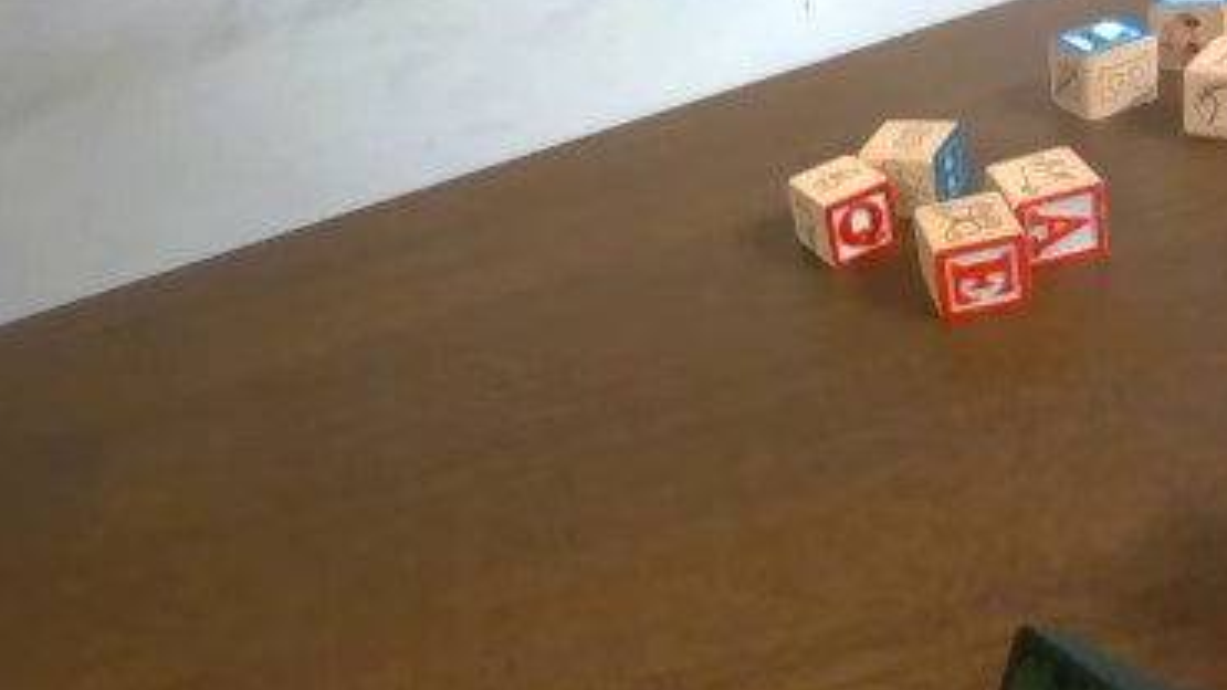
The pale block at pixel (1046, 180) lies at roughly 37.8 cm from the camera.
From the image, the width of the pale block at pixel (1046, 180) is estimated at 3.0 cm.
